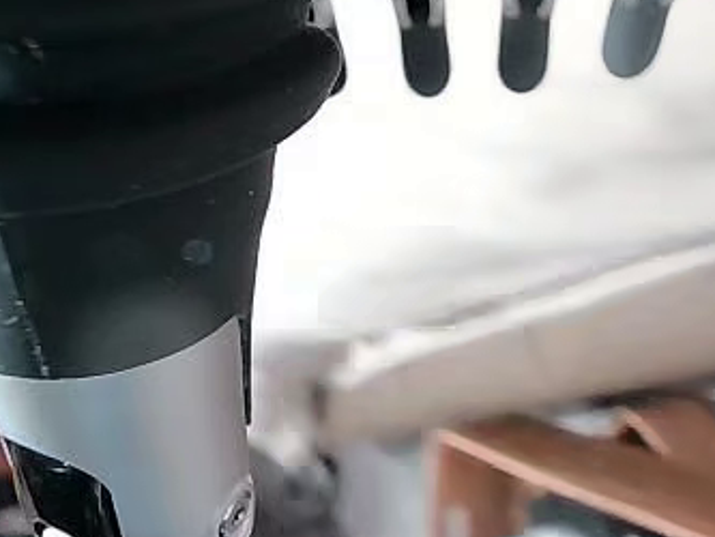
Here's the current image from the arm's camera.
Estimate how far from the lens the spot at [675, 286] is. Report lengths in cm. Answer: 47.8
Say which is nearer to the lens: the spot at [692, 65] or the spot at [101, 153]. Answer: spot at [101, 153]
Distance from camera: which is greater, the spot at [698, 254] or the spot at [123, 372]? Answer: spot at [698, 254]
